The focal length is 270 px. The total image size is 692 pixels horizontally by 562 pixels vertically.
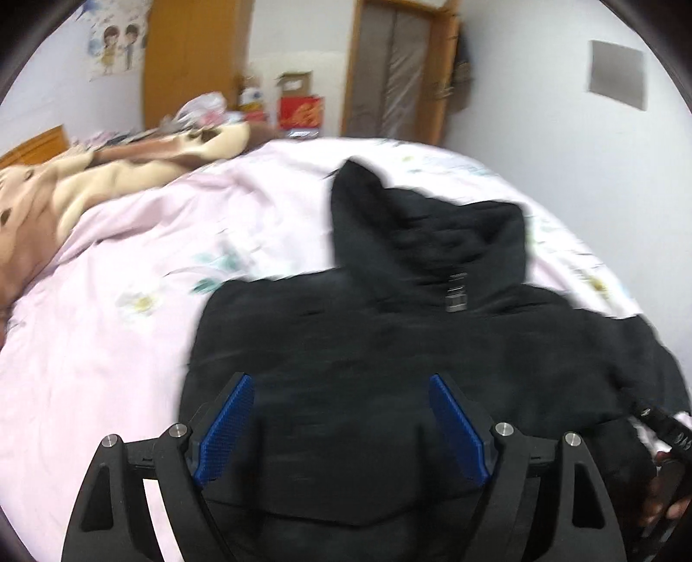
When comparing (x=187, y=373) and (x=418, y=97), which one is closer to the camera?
(x=187, y=373)

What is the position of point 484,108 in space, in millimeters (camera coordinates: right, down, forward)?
(1111, -1533, 1468)

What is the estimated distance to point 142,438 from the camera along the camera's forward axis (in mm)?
163

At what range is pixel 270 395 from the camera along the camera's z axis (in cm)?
16.4

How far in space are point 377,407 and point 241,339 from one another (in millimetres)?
108

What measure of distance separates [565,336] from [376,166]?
2.135 ft

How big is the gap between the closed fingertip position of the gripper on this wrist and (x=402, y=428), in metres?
0.062

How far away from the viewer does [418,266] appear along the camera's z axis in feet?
0.949

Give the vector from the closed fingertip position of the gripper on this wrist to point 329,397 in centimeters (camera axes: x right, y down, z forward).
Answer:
(-0.9, 2.7, 3.5)

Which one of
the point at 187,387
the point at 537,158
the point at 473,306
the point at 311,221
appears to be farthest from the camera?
the point at 537,158

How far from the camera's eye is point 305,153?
0.729 m

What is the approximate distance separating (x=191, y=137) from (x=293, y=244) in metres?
0.665

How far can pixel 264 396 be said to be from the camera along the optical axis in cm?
16.3

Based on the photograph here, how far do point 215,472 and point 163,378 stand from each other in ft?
0.601

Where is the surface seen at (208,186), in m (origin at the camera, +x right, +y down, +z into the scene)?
(-0.315, -0.270, 0.518)

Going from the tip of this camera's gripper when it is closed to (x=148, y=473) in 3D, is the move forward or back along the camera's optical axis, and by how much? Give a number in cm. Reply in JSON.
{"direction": "back", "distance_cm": 7.7}

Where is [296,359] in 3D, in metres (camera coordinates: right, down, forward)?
(-0.033, 0.039, 0.178)

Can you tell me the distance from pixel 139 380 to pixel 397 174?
0.715 meters

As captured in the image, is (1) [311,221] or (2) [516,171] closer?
(1) [311,221]

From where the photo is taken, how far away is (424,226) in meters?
0.360

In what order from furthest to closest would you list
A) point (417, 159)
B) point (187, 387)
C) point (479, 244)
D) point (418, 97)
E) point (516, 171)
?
1. point (418, 97)
2. point (516, 171)
3. point (417, 159)
4. point (479, 244)
5. point (187, 387)

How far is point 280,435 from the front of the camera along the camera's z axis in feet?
0.490

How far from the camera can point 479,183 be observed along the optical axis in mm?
651

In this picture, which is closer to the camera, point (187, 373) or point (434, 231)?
point (187, 373)

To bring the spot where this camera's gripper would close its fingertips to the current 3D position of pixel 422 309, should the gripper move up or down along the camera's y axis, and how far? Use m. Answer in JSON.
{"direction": "up", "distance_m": 0.027}

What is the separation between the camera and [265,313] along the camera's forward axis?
0.193 meters

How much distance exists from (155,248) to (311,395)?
0.381 meters
